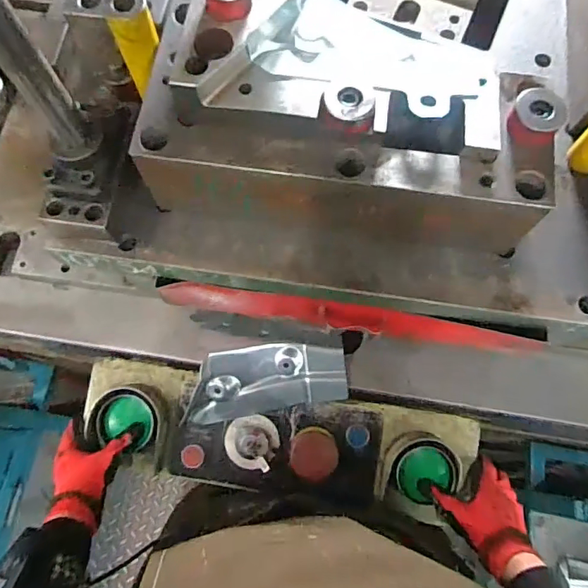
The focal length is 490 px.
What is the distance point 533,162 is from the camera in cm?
43.2

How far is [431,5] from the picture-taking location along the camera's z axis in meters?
0.685

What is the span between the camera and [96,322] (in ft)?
2.198

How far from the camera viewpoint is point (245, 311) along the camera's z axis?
603 mm

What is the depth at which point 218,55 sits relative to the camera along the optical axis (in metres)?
0.411

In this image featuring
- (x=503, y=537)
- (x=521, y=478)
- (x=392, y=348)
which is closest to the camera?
(x=503, y=537)

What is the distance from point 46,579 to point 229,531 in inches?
7.89

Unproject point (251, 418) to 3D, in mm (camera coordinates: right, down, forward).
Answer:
(-54, 157, 614)

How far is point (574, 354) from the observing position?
62.9cm

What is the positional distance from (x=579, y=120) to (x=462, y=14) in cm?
25.1

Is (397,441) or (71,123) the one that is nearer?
(71,123)

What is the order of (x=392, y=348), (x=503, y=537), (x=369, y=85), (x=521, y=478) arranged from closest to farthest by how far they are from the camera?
(x=369, y=85)
(x=503, y=537)
(x=392, y=348)
(x=521, y=478)

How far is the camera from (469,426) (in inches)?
24.15

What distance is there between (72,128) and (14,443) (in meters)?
0.764

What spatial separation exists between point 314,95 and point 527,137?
0.193 m

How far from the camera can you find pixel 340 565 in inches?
12.84

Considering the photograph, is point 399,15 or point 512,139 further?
point 399,15

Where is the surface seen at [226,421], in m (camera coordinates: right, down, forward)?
(-0.085, 0.162, 0.615)

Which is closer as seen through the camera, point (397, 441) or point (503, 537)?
point (503, 537)

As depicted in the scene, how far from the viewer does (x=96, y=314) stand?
0.666 m

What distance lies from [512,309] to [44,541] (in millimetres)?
497

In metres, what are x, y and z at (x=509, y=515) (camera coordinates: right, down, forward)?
(0.234, 0.241, 0.528)

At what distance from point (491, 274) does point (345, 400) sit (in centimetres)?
23.1
